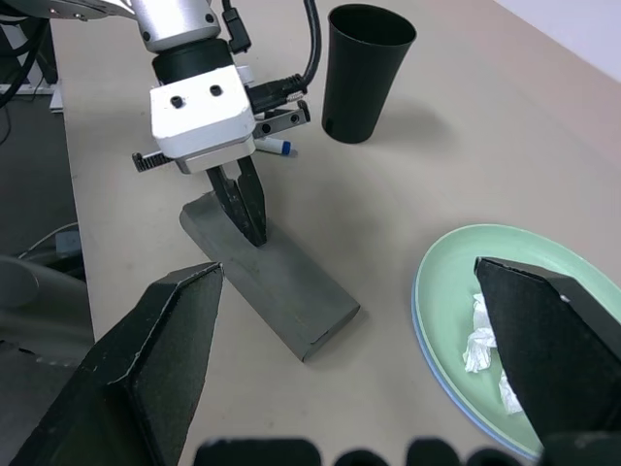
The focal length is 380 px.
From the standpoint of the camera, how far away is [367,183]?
1.244ft

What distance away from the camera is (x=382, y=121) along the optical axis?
1.452 ft

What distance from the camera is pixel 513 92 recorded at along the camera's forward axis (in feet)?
1.721

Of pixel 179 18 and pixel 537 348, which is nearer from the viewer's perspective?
pixel 537 348

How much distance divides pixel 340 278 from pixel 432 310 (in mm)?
73

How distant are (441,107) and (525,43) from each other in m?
0.294

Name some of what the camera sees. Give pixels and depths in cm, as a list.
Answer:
- blue-ended marker (277, 148): 38.2 cm

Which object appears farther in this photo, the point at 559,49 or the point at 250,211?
the point at 559,49

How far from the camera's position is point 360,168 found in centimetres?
39.1

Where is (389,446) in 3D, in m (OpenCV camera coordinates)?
(0.051, 0.131, 0.235)

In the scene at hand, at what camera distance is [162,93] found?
0.191m

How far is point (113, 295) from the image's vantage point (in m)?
0.275

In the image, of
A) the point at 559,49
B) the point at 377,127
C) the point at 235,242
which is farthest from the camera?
the point at 559,49

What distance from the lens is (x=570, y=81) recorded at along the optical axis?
570 millimetres

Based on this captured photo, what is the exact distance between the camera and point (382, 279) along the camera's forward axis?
12.19 inches

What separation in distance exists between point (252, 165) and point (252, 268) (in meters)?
0.078

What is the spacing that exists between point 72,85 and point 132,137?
0.117 metres

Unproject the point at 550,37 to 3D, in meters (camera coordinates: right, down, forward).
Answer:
(0.427, -0.346, 0.660)
